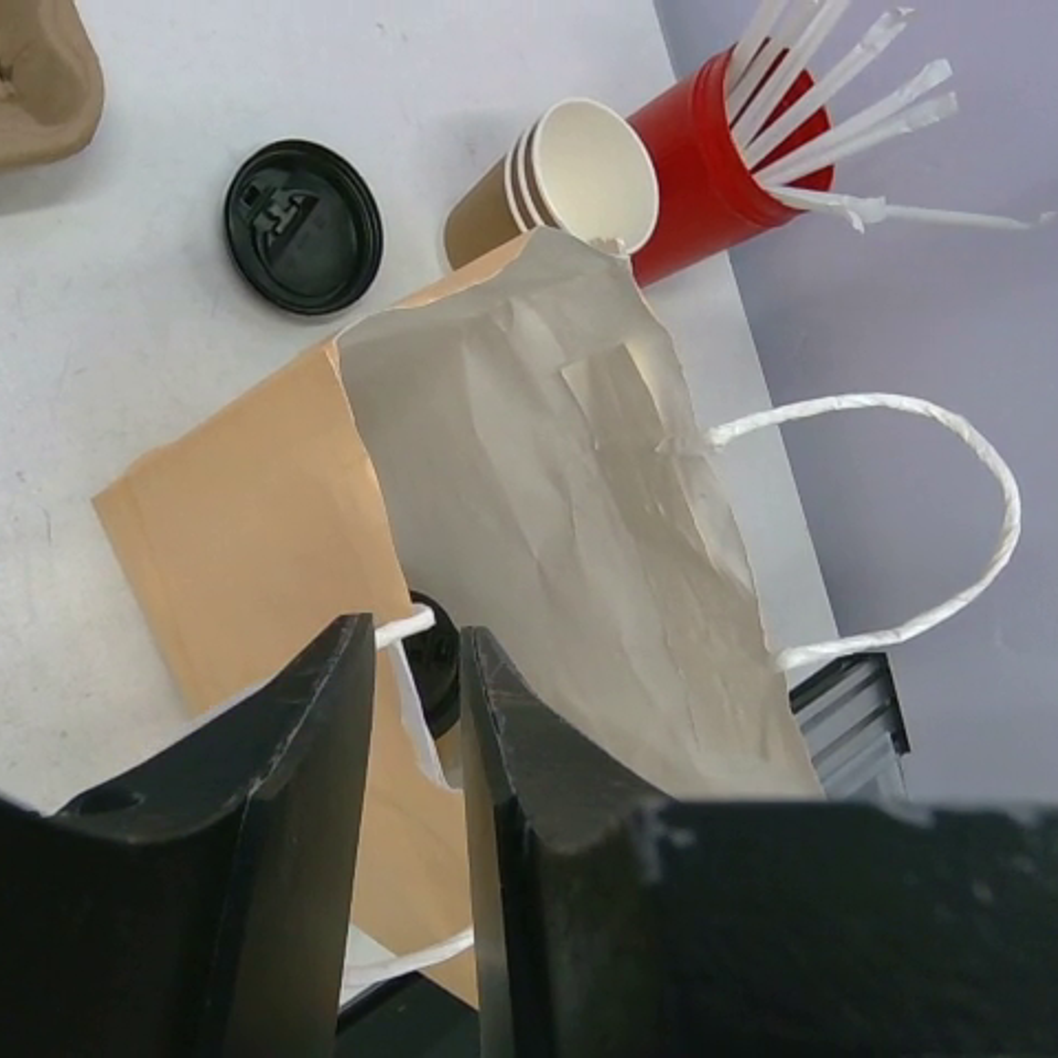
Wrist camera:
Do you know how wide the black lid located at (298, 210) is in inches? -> Approximately 3.5 inches.
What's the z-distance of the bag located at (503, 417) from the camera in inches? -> Approximately 13.2 inches.
